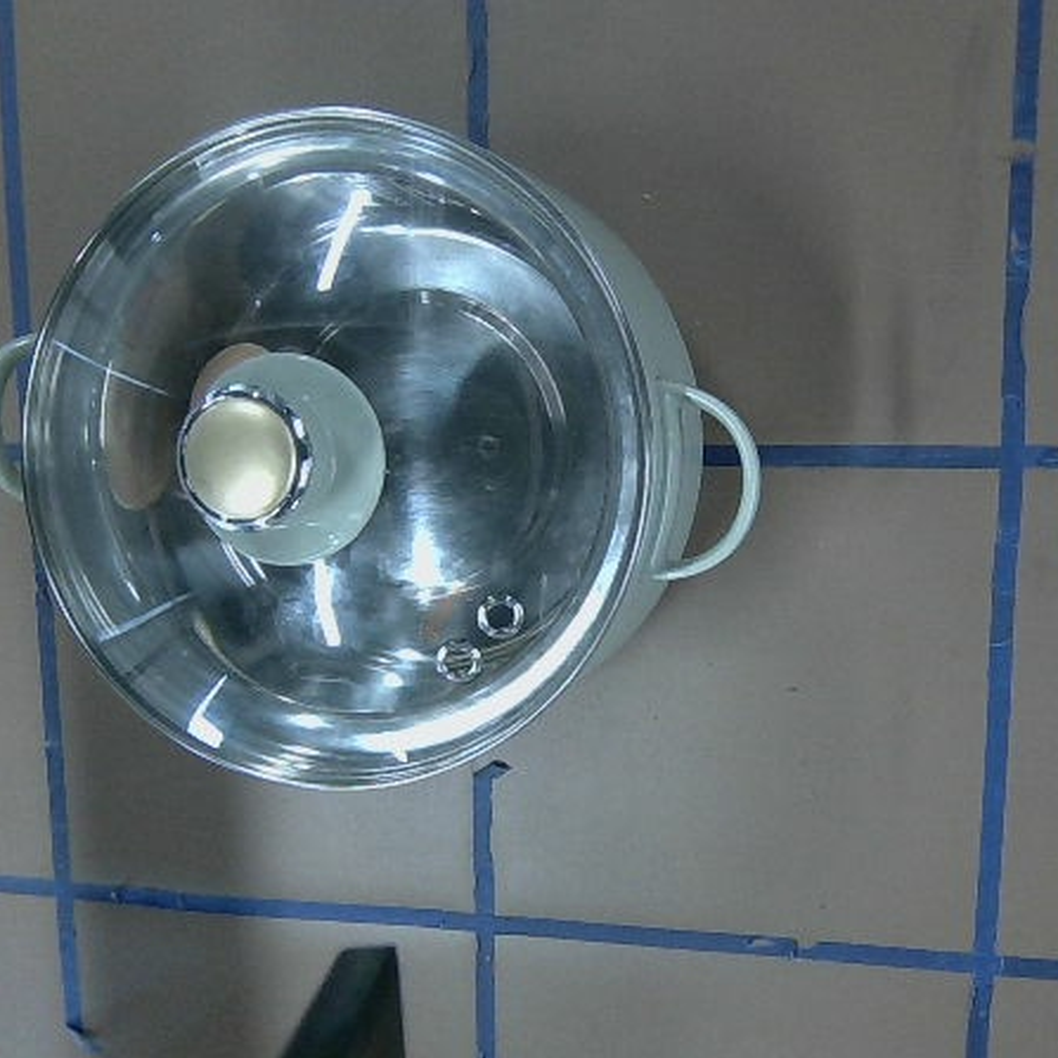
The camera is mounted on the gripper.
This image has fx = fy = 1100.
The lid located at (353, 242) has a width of 23.7 centimeters.
